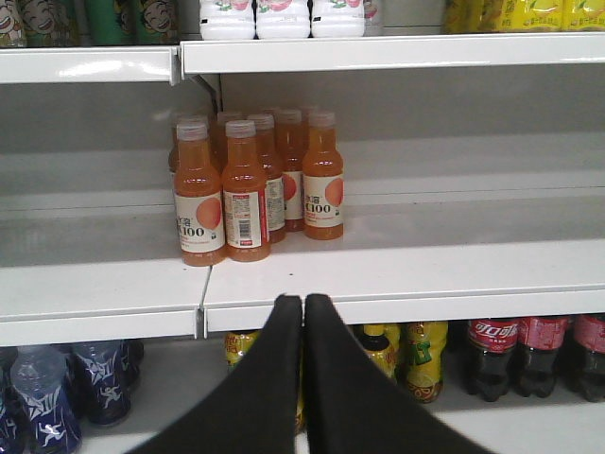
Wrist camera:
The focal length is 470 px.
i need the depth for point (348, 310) 576 millimetres
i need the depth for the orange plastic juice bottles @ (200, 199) 630 millimetres
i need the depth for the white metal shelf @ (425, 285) 605 millimetres
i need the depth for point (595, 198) 902 millimetres
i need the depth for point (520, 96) 849 millimetres
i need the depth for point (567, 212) 838 millimetres
